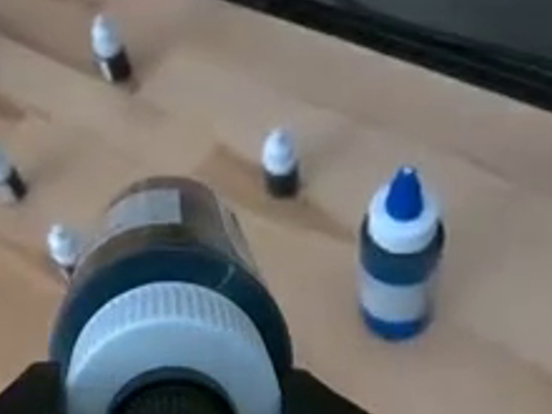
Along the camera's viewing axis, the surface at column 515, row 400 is 15.5 in out.
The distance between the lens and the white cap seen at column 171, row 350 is 3.7 in.
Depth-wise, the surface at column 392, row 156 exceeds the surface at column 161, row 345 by 15.1 in.
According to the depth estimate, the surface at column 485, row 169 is 18.4 in from the camera.
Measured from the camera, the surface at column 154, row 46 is 21.8 in away.
